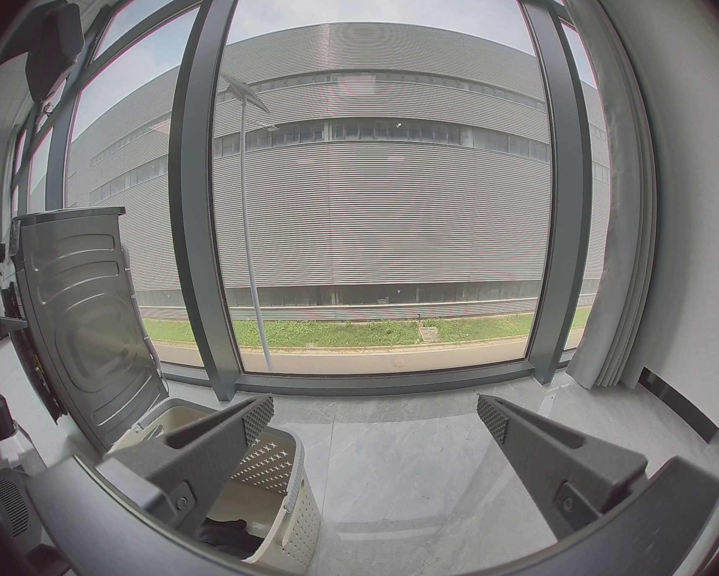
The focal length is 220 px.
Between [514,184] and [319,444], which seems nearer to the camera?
[319,444]

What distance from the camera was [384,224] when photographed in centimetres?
58.7

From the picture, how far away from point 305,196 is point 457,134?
471 mm

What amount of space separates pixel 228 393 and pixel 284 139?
765 mm

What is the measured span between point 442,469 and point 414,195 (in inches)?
27.02

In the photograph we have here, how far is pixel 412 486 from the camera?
33.9 cm

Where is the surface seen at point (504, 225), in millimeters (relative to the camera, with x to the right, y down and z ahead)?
(442, -191, 575)

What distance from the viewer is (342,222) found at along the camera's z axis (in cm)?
58.3

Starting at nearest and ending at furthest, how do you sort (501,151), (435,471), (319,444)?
(435,471) → (319,444) → (501,151)

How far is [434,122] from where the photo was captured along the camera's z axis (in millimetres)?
505

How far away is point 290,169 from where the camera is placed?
1.819ft

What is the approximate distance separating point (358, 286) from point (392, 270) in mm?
111

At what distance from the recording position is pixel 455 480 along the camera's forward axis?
0.339 meters

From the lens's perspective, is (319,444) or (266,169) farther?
(266,169)

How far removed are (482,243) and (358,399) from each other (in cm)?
59.8

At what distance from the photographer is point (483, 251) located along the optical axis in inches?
23.62

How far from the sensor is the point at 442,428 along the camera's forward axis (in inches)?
19.79

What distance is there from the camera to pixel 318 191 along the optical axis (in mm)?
564

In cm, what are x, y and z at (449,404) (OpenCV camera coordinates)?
(26.5, 34.7, 57.2)

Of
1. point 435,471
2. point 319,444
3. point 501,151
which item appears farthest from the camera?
point 501,151

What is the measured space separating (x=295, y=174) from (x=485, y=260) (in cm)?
61.3

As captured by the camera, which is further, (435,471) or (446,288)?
(446,288)

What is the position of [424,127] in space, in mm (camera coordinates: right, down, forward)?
(176, -446, 507)
